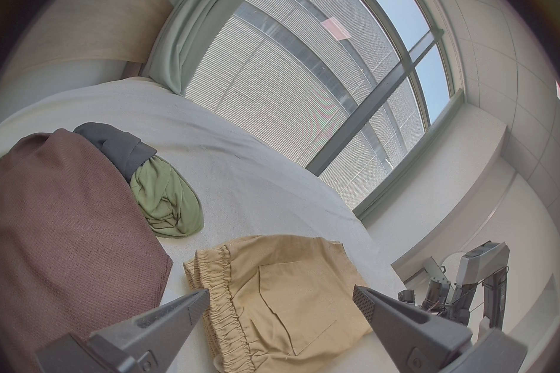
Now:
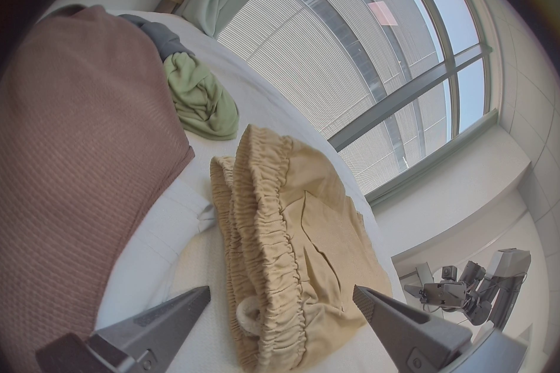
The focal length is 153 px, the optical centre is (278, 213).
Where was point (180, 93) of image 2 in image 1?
[150, 212]
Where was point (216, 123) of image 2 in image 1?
[183, 227]
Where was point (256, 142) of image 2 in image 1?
[202, 264]
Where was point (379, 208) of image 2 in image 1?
[375, 215]
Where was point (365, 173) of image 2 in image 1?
[353, 184]
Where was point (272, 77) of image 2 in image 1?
[244, 118]
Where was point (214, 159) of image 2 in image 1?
[184, 264]
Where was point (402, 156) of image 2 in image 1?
[385, 158]
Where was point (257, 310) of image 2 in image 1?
[223, 361]
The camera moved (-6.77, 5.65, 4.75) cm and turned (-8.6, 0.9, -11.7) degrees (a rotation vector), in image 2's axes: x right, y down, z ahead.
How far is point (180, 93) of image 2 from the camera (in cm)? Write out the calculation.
Match in image 1: (150, 212)
Lens distortion: too large to triangulate
Depth by eye ≈ 10.9 cm
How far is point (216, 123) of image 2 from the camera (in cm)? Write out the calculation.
Match in image 1: (183, 227)
Lens distortion: too large to triangulate
Depth by eye ≈ 13.9 cm
